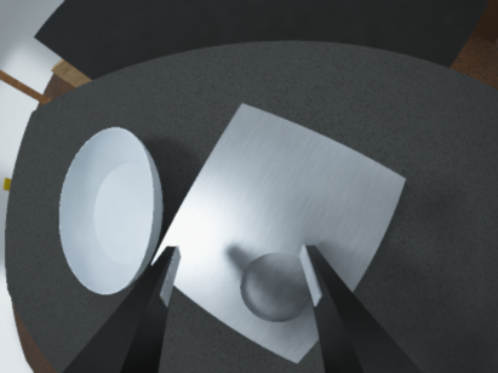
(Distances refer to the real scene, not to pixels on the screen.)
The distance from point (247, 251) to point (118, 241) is 0.166m.
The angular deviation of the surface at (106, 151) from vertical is 36 deg.
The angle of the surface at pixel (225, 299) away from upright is 90 deg.
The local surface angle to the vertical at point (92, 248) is 44 deg.
